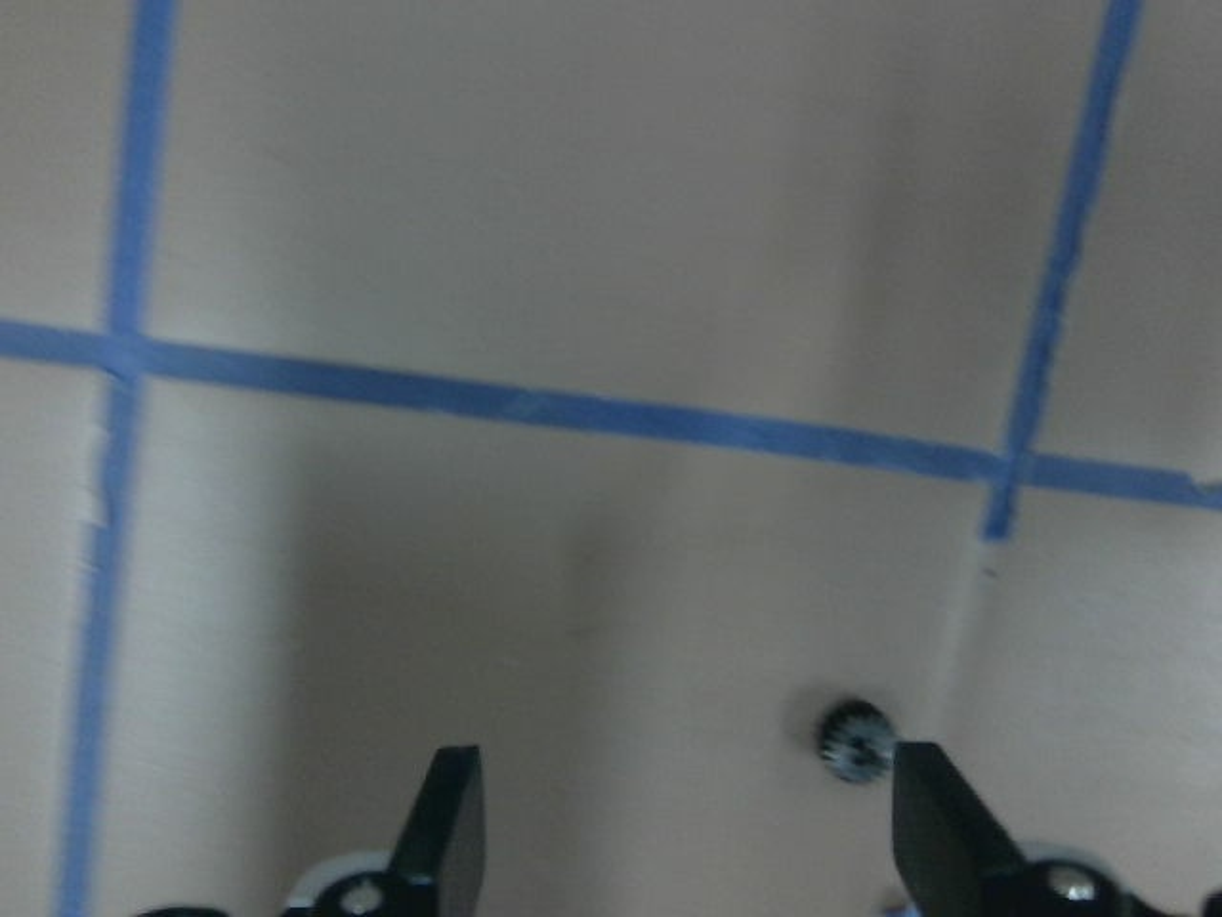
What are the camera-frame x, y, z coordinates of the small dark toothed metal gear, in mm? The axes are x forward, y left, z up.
(260, -70, -81)
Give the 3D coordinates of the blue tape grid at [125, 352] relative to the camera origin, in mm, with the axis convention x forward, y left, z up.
(230, 128, 28)
